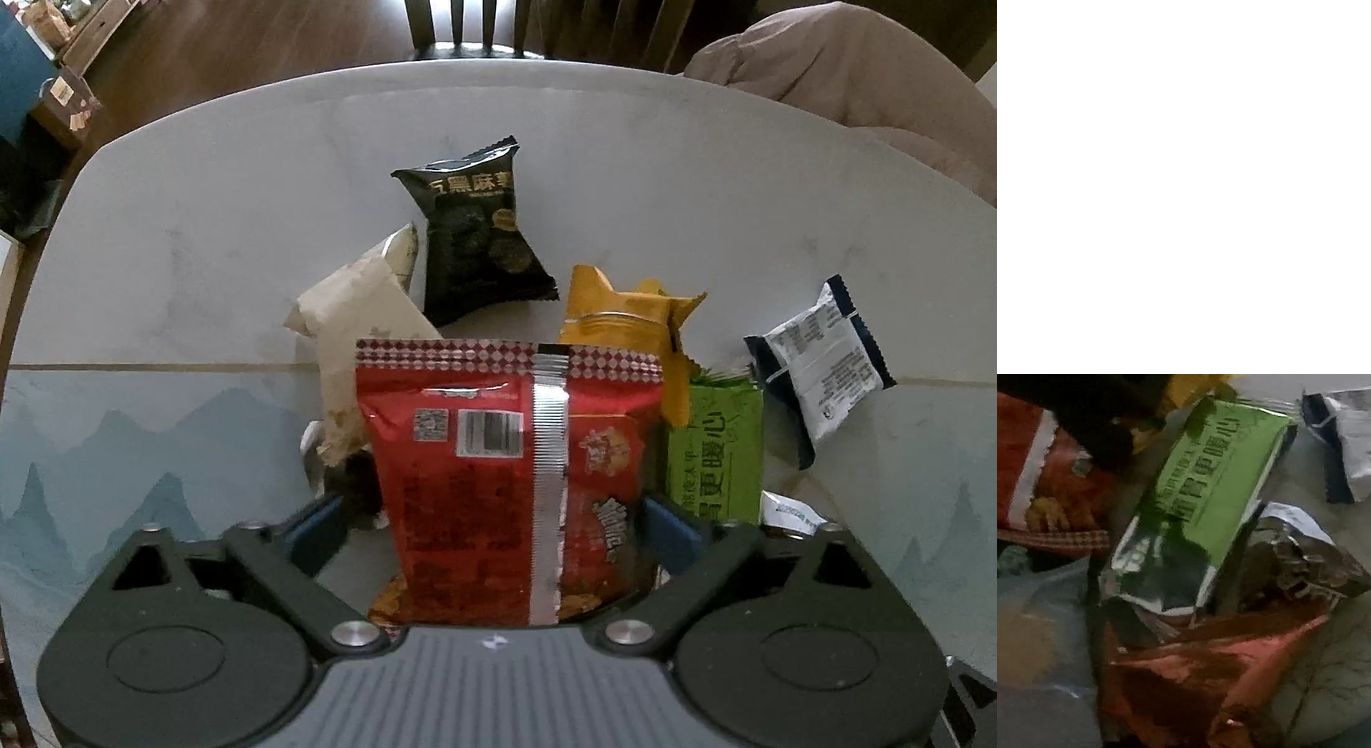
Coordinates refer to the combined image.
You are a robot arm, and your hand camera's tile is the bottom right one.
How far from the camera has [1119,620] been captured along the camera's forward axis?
0.590 ft

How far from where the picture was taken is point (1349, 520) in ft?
0.648

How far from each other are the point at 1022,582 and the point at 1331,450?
0.148 meters

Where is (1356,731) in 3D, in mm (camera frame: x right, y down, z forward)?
(65, 63, 162)

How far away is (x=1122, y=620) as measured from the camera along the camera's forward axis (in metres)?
0.180

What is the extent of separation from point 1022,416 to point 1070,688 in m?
0.121

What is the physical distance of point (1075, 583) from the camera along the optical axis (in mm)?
194

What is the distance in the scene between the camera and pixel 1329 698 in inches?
6.67

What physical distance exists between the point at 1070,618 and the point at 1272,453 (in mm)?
108

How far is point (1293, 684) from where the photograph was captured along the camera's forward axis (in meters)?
0.174

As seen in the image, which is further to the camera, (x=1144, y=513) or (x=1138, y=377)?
(x=1144, y=513)

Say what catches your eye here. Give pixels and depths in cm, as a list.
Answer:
- crumpled copper-red packet (1206, 719): 11.4 cm

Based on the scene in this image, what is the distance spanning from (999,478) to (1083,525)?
46mm

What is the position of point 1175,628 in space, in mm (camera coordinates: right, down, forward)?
(-3, 24, 170)

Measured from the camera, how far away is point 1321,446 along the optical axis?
214 millimetres

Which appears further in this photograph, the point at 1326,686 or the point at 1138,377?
the point at 1326,686

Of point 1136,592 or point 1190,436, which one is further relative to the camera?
point 1190,436

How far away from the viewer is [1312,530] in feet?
0.537
